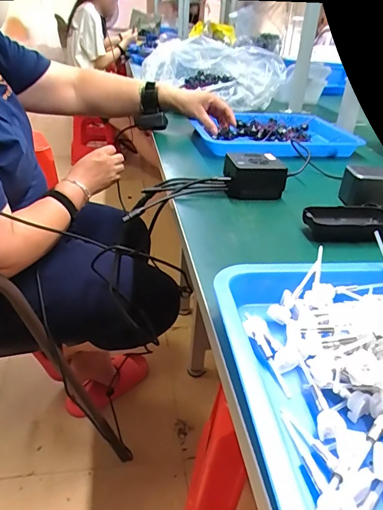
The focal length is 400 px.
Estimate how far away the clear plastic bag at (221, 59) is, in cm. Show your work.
Edges: (155, 48), (277, 90)
Real size ≈ 35.9 cm
Size in the image = sqrt((277 - 155)^2 + (90 - 48)^2) = 129 px
Distance = focal length * real size / size in the image = 400 * 35.9 / 129 = 111.3 cm
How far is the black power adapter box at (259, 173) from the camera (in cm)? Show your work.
Edges: (223, 175), (287, 175)
Real size ≈ 9.6 cm
Size in the image = 287 - 223 = 64 px
Distance = focal length * real size / size in the image = 400 * 9.6 / 64 = 60.0 cm
